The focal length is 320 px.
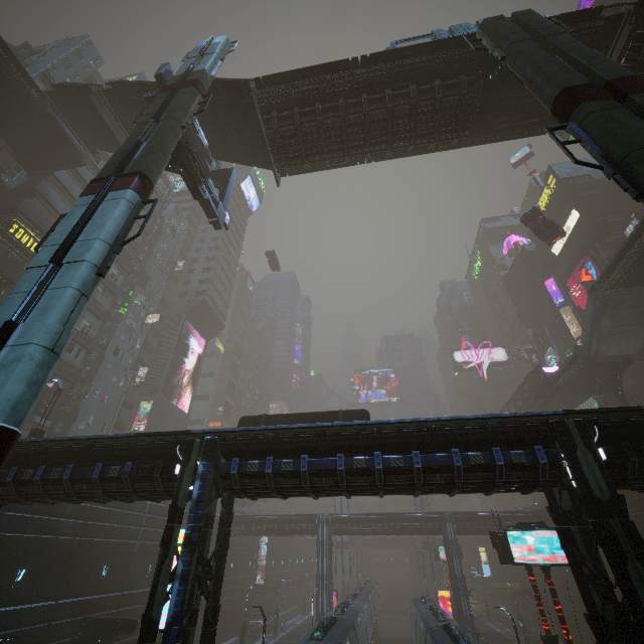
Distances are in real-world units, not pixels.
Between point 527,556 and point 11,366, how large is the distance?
21811 millimetres

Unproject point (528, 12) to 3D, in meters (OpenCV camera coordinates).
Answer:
(8.71, -13.04, 13.57)

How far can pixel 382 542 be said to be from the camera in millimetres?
75250

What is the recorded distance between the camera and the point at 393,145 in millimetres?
19266

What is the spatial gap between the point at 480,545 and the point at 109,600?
73.3 m

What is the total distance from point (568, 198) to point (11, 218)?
65.8m

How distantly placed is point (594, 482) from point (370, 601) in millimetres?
41967

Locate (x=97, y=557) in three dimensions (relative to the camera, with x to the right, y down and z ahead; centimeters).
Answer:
(-1571, 1649, 2250)

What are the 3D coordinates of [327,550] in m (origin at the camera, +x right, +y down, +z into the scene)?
(0.60, 24.75, 34.81)

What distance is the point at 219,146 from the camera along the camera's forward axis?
23047mm

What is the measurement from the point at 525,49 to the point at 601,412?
1294cm

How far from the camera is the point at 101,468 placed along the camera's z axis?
13.0 meters

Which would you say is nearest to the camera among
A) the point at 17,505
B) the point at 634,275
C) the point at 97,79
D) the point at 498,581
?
the point at 17,505

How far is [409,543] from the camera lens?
74.5 m

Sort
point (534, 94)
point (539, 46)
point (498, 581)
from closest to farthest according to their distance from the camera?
point (534, 94) < point (539, 46) < point (498, 581)

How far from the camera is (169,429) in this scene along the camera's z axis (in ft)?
160

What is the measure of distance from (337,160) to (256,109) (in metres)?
5.52

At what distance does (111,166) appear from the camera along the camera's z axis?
39.8 ft

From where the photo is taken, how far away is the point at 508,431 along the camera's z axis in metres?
11.1

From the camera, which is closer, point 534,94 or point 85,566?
point 534,94

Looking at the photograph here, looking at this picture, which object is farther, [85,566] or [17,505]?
[85,566]

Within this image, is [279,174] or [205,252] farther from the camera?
[205,252]

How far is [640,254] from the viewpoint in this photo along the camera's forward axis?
23.7m
